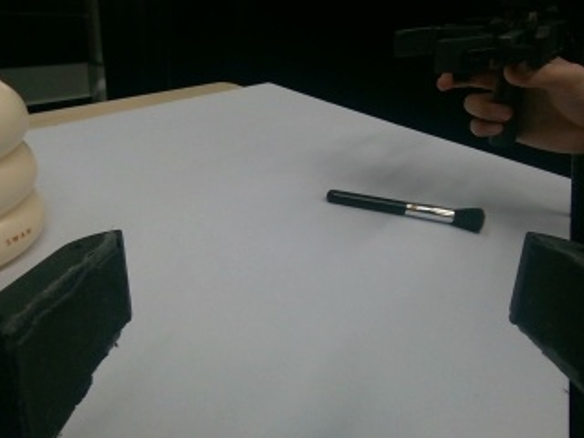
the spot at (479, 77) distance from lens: 38.4cm
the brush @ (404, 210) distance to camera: 37.7cm
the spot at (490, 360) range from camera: 24.3cm
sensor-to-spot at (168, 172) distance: 37.5cm
